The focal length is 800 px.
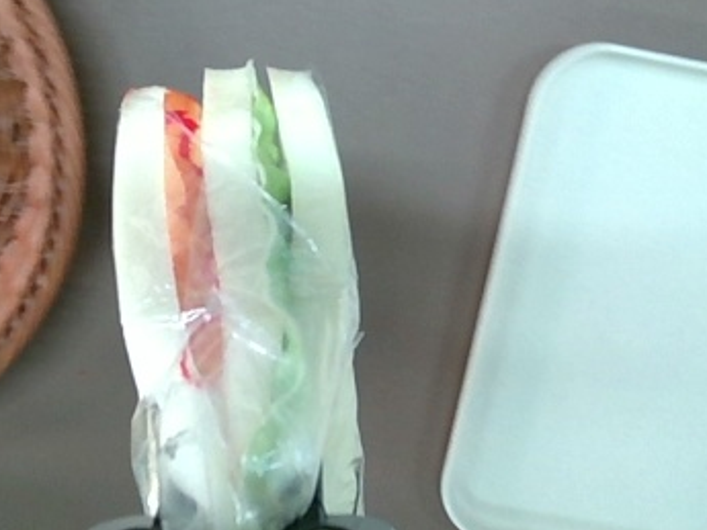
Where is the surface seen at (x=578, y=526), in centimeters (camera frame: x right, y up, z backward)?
(11.9, -13.8, -44.6)

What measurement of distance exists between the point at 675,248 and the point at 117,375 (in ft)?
0.96

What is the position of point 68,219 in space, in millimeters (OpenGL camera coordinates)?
(-125, 20, -341)

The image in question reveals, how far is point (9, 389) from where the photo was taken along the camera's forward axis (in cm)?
42.0

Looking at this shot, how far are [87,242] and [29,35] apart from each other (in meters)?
0.12

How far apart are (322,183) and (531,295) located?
27.0 centimetres

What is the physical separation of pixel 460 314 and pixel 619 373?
8.8 cm

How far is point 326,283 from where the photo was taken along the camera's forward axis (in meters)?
0.15

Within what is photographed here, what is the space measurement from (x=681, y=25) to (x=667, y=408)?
19.5cm

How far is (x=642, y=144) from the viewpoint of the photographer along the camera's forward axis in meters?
0.40

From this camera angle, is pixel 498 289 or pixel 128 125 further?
pixel 498 289

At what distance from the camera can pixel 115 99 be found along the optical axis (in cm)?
38.4

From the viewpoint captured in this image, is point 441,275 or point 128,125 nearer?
point 128,125

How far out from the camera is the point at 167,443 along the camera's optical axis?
0.423 ft

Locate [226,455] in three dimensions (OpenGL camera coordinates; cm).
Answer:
(-2.0, -3.0, -12.6)

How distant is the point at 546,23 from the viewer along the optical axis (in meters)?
0.38

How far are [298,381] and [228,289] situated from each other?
2.0 cm

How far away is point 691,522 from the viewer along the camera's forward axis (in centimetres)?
44.8

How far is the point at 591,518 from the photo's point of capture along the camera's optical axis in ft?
1.46

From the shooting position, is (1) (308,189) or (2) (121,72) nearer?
(1) (308,189)

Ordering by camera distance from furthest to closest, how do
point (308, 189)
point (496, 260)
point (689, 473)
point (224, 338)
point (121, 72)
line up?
point (689, 473) → point (496, 260) → point (121, 72) → point (308, 189) → point (224, 338)

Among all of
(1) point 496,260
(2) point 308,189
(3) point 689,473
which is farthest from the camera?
(3) point 689,473

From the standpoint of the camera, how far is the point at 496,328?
41.7cm
